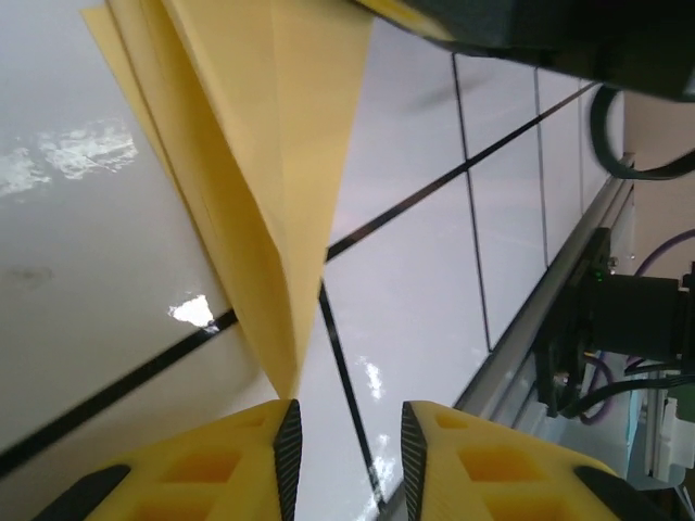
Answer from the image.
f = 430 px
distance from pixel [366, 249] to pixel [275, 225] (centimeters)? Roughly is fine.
about 4 centimeters
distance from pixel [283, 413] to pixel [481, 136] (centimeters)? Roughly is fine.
about 16 centimeters
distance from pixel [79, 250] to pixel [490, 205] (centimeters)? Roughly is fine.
about 18 centimeters
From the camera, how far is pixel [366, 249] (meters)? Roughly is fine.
about 0.14 meters
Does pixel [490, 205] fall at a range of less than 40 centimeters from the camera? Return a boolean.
true
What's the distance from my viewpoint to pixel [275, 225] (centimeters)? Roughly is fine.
about 11 centimeters
